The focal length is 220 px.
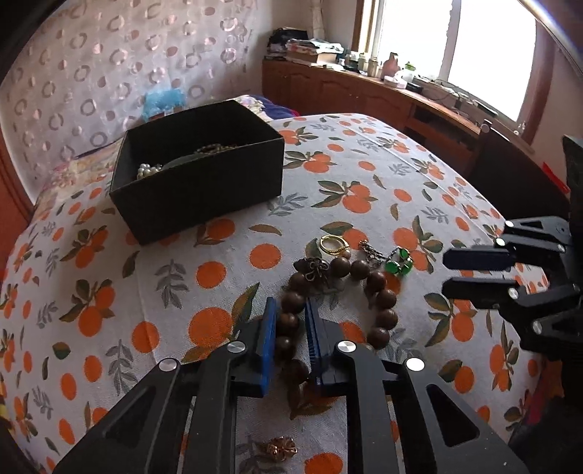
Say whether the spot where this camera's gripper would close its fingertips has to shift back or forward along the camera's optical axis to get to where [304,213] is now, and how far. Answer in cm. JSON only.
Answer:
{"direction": "forward", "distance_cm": 5.2}

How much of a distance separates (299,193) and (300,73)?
179.4 cm

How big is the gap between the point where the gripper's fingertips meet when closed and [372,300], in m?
0.055

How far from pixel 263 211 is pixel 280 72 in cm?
203.5

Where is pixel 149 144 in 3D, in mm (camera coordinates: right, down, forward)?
(-154, -113, 188)

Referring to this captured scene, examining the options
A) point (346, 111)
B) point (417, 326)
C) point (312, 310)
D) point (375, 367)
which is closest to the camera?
point (375, 367)

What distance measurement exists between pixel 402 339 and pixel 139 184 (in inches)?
7.63

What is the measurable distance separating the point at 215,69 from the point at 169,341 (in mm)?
2148

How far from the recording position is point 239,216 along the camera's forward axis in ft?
0.577

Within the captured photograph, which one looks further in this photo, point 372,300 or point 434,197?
point 434,197

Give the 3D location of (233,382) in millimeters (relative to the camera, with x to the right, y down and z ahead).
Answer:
(-20, 45, 64)

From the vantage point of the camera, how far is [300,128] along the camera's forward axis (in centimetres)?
28.9

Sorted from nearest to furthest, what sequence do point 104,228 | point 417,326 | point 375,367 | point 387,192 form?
1. point 375,367
2. point 417,326
3. point 104,228
4. point 387,192

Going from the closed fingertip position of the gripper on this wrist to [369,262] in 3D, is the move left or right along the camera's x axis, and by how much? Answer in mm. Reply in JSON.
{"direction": "right", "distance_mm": 57}

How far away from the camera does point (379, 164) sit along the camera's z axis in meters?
0.247

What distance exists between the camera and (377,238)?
172 millimetres

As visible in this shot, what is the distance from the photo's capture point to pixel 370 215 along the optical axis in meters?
0.188

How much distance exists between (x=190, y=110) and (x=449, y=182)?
34.5cm

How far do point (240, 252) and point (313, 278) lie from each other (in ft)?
0.178

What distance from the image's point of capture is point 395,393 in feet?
0.207

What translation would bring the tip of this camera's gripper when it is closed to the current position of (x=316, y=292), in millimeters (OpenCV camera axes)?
(16, -7, 10)

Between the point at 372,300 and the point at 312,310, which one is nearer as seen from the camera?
the point at 312,310

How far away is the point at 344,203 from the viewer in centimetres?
19.5

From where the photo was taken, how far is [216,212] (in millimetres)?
168

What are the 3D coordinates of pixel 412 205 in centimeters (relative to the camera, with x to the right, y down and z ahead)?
(12.6, -4.5, 20.6)

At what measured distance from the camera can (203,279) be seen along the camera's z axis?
0.458 feet

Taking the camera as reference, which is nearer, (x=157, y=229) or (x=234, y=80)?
(x=157, y=229)
